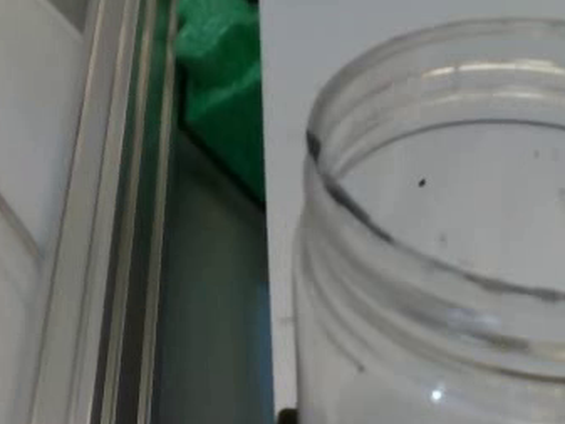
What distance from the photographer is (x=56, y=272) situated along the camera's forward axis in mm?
642

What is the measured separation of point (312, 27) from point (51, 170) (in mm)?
228

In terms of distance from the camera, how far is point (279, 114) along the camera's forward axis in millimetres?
582

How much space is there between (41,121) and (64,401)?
0.26 m

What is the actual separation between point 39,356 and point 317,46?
0.809 feet

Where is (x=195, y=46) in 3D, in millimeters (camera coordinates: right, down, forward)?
(-70, -132, 822)

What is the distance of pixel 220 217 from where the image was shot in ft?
2.97

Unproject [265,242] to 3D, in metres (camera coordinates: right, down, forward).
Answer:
(-0.016, 0.029, 0.968)

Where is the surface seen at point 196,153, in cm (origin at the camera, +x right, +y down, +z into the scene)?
(-7.6, -5.2, 90.4)

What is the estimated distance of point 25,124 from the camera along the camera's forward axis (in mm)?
724

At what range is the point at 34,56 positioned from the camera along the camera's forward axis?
771 millimetres

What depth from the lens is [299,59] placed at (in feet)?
1.99

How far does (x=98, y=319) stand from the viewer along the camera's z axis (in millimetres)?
587

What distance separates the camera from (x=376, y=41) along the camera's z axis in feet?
1.87

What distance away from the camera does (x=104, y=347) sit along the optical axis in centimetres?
57.7

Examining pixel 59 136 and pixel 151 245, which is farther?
pixel 59 136

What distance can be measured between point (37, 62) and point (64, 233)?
168 mm

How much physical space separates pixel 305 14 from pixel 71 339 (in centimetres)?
24.3

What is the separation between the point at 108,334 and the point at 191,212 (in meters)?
0.28
